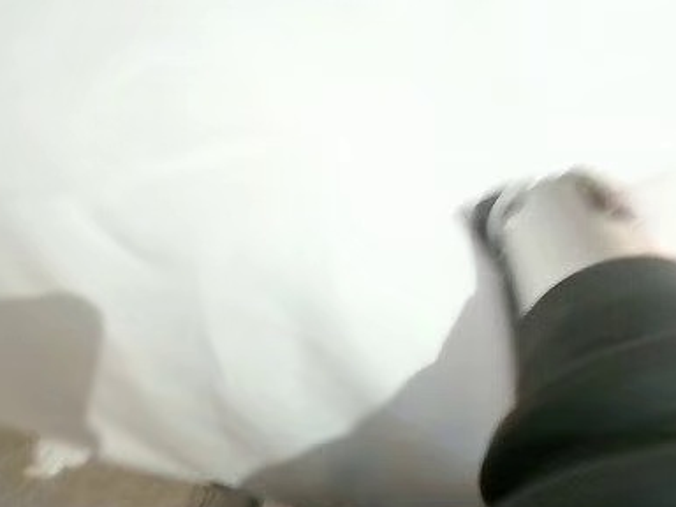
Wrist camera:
<question>What depth does the camera see the spot at pixel column 50, row 317 at?</question>
<answer>~0.132 meters.</answer>
<question>the depth at the spot at pixel column 57, row 199?</question>
<answer>~0.132 meters.</answer>
<question>What's the z-distance of the spot at pixel column 81, row 317 from the camera?</question>
<answer>~0.132 meters.</answer>
<question>Depth reading at the spot at pixel column 76, row 337?</question>
<answer>~0.133 meters.</answer>
<question>Checking: how far is the spot at pixel column 192, row 340 from my camera right now?</question>
<answer>~0.132 meters.</answer>
<question>Range to the spot at pixel column 159, row 175?</question>
<answer>~0.136 meters.</answer>
